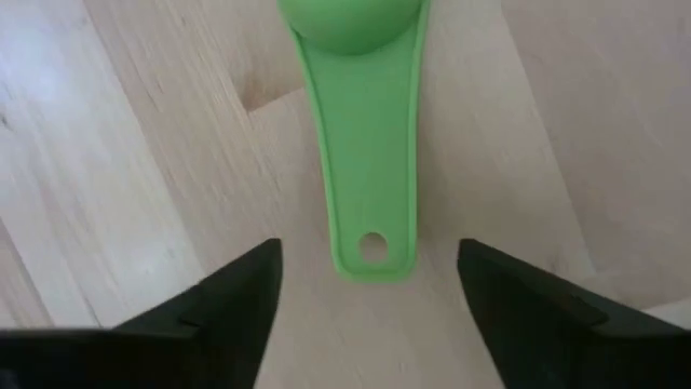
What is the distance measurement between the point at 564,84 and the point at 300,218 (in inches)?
3.93

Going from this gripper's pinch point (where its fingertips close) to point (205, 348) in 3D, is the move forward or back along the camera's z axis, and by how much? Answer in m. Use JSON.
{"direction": "back", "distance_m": 0.054}

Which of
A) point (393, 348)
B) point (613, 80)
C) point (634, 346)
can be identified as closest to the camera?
point (634, 346)

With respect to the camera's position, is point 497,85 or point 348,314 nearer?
point 497,85

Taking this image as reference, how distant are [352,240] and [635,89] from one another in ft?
0.33

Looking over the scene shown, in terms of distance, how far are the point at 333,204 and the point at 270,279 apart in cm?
4.1

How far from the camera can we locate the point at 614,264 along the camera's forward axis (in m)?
0.11

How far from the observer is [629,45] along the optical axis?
10.2cm

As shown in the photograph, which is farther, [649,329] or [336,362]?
[336,362]

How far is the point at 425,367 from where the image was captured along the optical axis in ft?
0.43

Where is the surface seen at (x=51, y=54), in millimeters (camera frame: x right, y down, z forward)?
(-128, -61, 151)

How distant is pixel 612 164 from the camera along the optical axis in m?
0.11

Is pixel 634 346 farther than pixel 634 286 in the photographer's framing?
No

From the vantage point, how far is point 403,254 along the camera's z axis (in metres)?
0.12

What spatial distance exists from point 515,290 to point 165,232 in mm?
137

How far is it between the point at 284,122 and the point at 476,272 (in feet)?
0.28

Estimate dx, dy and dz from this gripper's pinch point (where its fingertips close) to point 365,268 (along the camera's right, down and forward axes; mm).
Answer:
(-2, 9, 18)

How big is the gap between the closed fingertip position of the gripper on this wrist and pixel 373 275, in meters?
0.02

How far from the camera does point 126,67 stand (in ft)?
0.47

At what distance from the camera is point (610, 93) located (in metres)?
0.10

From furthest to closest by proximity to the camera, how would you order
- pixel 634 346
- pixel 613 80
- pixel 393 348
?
pixel 393 348, pixel 613 80, pixel 634 346

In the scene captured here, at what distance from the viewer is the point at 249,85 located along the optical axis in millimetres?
132

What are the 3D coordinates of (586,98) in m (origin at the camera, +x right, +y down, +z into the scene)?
(0.076, -0.030, 0.107)

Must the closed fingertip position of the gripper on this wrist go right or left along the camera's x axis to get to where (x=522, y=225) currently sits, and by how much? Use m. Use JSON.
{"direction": "right", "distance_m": 0.050}

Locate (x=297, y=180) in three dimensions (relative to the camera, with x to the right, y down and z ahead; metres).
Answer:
(-0.018, -0.005, 0.133)

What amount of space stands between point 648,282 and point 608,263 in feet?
0.04

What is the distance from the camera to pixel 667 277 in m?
0.11
